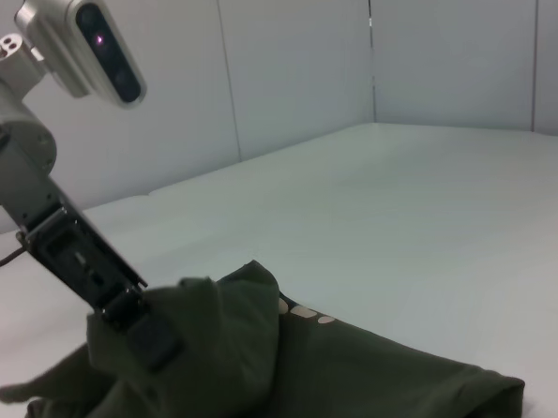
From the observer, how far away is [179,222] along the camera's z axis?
0.82 meters

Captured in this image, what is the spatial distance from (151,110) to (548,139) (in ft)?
2.29

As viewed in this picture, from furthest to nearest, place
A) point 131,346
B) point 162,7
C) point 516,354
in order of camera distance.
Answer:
1. point 162,7
2. point 516,354
3. point 131,346

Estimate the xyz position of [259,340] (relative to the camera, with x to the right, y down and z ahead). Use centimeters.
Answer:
(-1.5, 9.9, 42.6)

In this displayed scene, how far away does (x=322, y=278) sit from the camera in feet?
1.90

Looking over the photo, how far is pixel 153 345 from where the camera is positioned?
36.1 cm

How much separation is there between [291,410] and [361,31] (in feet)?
3.46

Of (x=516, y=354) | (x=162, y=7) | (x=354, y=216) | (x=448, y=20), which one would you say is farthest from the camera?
(x=448, y=20)

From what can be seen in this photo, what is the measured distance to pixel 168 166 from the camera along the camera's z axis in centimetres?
104.8

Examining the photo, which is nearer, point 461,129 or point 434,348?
point 434,348

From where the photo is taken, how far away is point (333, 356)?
1.424 ft

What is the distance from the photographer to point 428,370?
1.342 ft

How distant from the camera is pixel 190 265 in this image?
659mm

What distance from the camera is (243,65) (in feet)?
3.63

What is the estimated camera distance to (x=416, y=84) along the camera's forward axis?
1.23 meters

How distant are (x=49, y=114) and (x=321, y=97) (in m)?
0.58

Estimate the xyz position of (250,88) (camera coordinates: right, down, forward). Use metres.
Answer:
(-0.056, -0.239, 1.132)

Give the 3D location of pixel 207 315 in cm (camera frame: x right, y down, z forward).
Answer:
(-4.8, 7.2, 38.2)

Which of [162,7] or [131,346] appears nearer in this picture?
[131,346]

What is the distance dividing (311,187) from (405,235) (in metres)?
0.27

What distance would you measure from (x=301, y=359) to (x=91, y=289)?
0.541ft

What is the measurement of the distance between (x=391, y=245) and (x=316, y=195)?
23.9 centimetres
